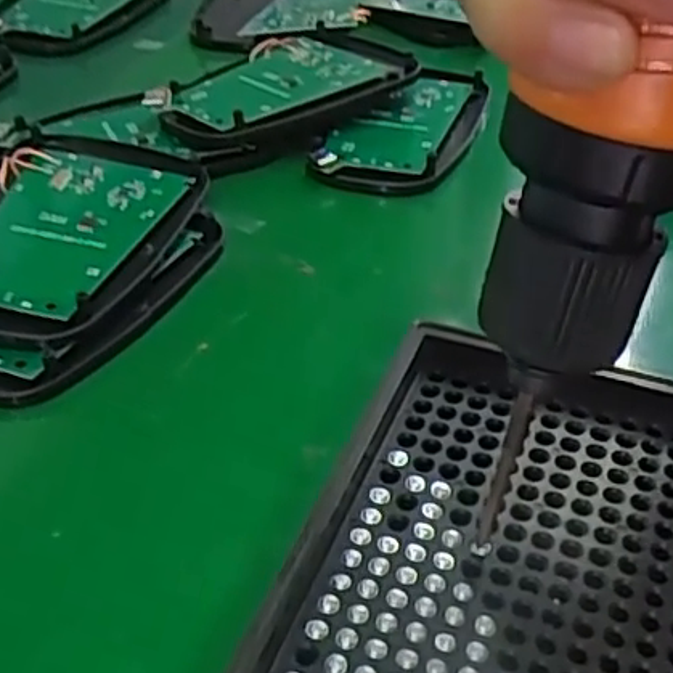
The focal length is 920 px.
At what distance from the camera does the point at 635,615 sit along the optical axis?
17.3 centimetres

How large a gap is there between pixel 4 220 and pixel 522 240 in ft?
0.615

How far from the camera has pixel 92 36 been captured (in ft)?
1.404

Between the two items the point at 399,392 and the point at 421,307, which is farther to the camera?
the point at 421,307

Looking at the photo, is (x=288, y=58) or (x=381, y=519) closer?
(x=381, y=519)

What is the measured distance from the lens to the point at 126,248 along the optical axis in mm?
276

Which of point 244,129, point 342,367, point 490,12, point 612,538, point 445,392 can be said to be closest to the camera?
point 490,12

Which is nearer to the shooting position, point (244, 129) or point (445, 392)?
point (445, 392)

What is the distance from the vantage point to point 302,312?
27.4cm

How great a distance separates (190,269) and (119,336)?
0.037 m

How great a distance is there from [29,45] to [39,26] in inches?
0.43

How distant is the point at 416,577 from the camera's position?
18.0 cm

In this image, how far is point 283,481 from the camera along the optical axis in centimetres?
22.2

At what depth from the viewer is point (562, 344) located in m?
0.148

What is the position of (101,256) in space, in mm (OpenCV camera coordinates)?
(-68, -23, 272)

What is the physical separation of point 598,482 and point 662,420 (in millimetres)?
27

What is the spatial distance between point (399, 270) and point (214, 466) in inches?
3.62

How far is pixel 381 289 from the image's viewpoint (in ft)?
0.919

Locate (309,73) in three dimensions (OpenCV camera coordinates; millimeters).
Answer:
(-10, -100, 360)

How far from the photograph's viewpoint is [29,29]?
423mm

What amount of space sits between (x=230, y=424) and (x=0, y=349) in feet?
0.212

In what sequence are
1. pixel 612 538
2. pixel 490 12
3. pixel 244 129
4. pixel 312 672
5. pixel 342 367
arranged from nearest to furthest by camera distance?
pixel 490 12, pixel 312 672, pixel 612 538, pixel 342 367, pixel 244 129

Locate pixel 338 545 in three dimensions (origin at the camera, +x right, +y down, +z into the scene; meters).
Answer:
(0.000, 0.043, 0.186)
